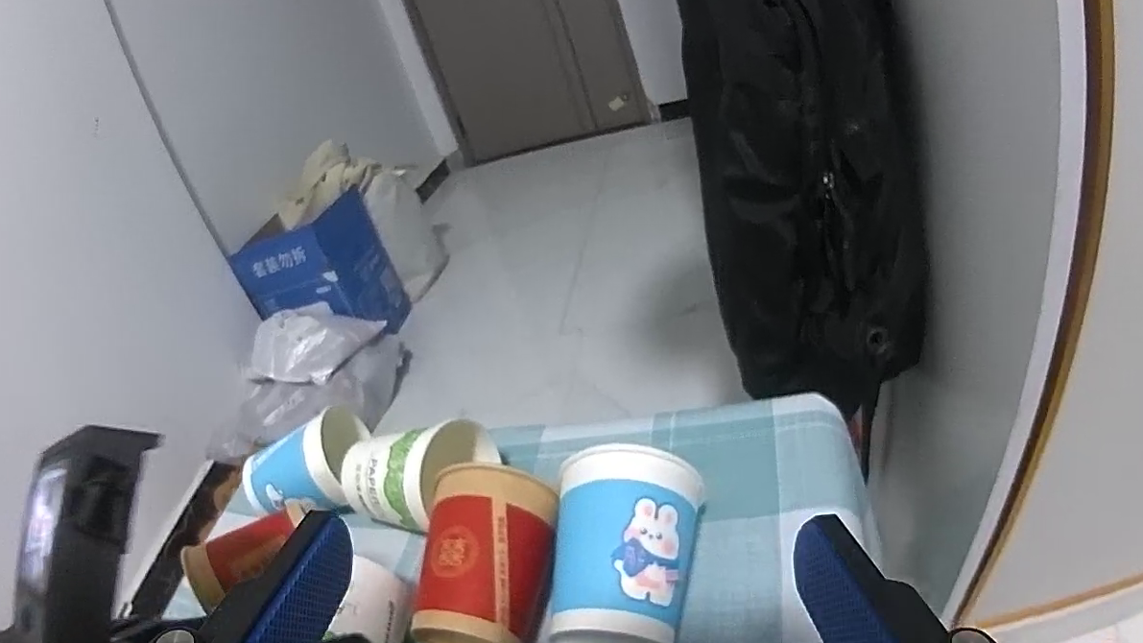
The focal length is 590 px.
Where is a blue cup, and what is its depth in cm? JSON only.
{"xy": [628, 519], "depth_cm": 24.4}
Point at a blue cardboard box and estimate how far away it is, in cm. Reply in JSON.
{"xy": [334, 260], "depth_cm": 130.0}
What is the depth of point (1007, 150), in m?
0.228
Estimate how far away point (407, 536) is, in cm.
35.7
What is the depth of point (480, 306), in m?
1.532
